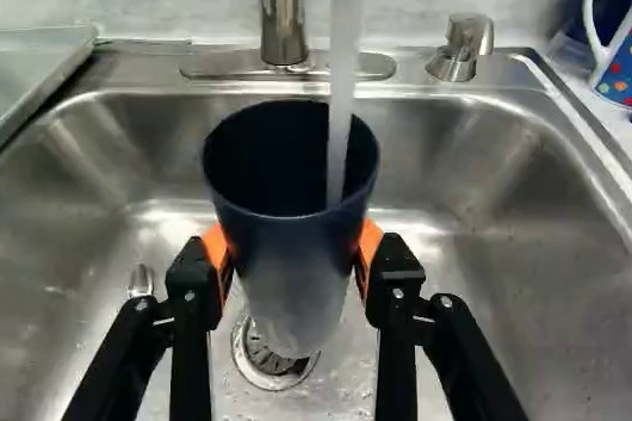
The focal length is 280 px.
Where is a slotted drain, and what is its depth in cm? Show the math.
Pixel: (265, 369)
Endpoints: (232, 340), (303, 378)
Size in the image = √((303 - 232)² + (378 - 340)²) = 81 px
Real size ≈ 9.7 cm
Distance from the camera = focal length · real size / size in the image = 280 · 9.7 / 81 = 33.5 cm
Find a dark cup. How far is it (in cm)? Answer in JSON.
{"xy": [286, 276], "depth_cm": 12.1}
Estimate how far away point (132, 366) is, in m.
0.106
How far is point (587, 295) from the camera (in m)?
0.217
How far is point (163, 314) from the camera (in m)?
0.120
